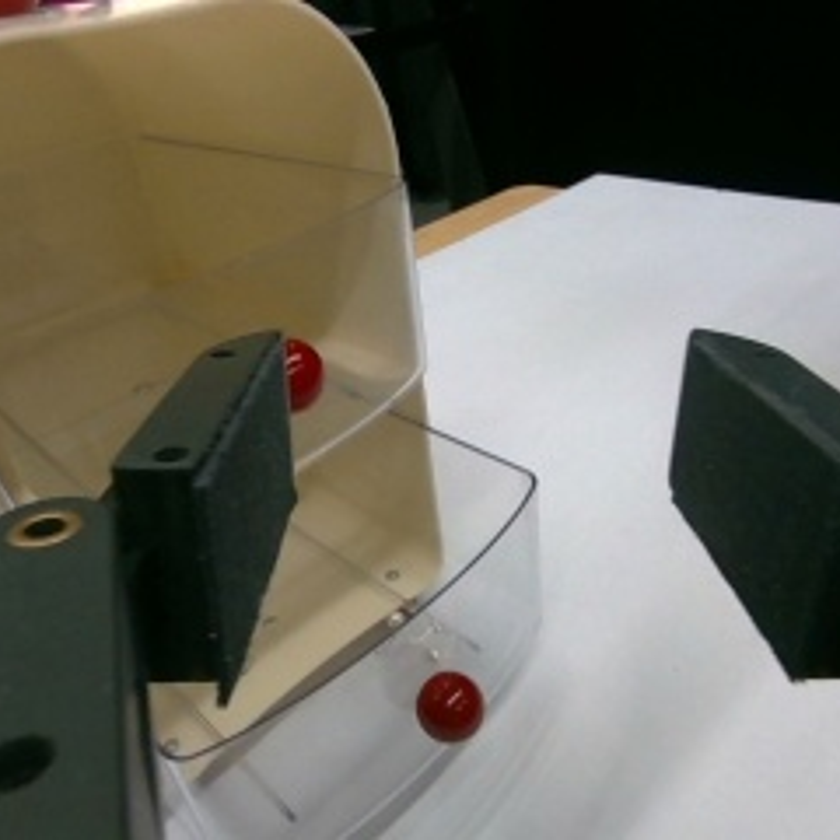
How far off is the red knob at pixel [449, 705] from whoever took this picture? 18.8 centimetres
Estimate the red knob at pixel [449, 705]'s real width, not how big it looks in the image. 1.6 centimetres
